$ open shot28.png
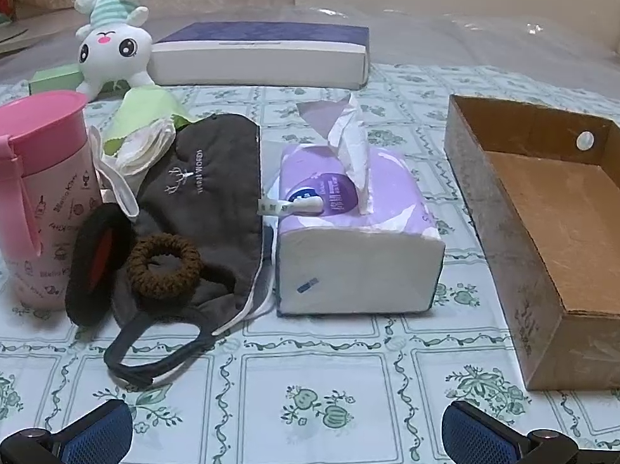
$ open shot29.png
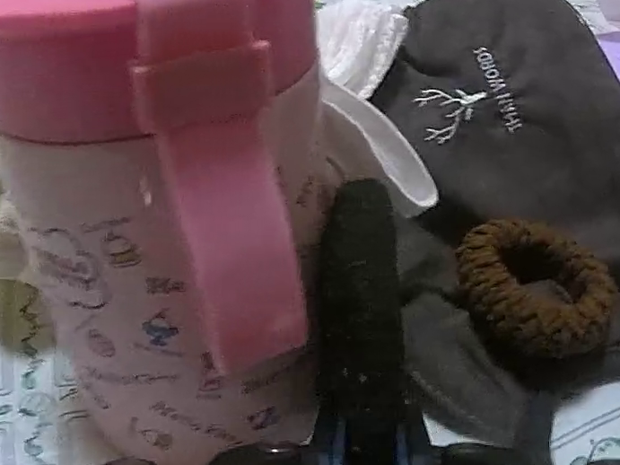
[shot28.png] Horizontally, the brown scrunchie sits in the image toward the left.
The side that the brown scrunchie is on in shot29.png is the right.
